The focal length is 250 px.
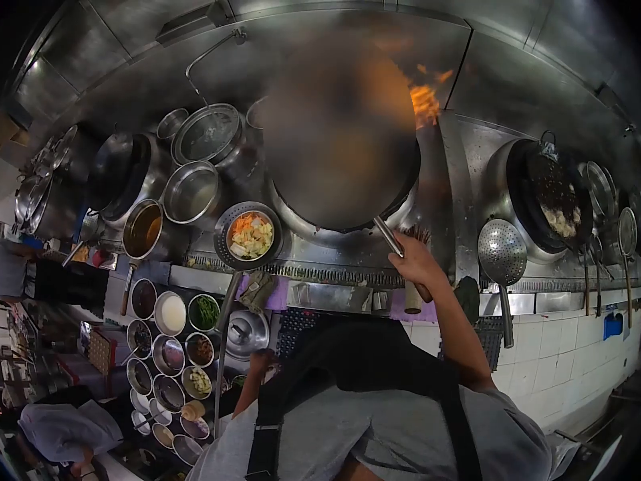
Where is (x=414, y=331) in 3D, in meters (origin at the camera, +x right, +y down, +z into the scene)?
(0.573, 0.543, 1.334)

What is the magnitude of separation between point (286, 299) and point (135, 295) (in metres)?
0.621

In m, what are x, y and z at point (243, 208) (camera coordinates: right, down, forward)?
(-0.265, -0.112, 0.818)

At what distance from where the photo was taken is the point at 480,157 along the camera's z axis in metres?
0.838

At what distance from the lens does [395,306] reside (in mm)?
692

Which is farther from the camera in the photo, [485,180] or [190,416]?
[485,180]

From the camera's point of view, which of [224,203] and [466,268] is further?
[224,203]

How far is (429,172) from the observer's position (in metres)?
0.857

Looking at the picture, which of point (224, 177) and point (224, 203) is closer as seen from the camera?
point (224, 203)

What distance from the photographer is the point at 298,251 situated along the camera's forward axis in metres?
0.841

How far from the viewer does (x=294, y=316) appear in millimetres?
1480

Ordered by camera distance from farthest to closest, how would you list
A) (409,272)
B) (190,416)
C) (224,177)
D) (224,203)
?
(224,177) > (224,203) > (190,416) > (409,272)

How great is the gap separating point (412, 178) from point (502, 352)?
1410 millimetres

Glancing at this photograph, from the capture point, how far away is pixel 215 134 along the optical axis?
0.816 metres

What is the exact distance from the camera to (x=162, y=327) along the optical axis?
70.5 cm

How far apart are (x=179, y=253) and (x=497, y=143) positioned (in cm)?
144.4

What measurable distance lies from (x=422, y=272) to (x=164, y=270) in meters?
0.861

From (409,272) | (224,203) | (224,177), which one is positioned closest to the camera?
(409,272)

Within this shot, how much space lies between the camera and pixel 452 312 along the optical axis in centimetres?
40.1

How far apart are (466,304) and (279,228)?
65.4 centimetres

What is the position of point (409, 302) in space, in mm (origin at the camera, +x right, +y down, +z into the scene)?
(246, 169, 629)

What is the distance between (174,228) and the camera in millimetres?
829

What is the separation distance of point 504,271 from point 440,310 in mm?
523
